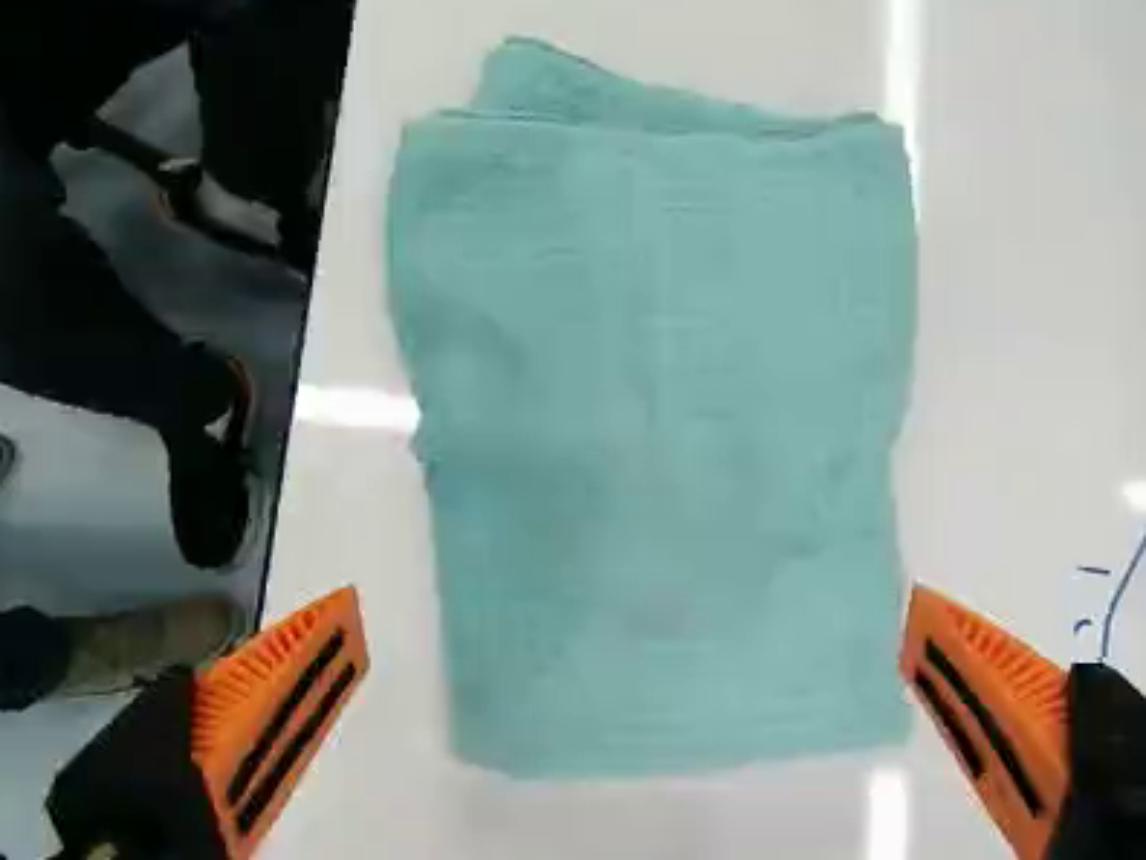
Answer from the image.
**If I'm looking through this camera, how far away is the green towel? Answer in meters. Just the number.**
0.241

**Does the width of the green towel exceed 0.2 meters?**
no

**I need the length of the green towel. Answer in meters. Just the number.**
0.241

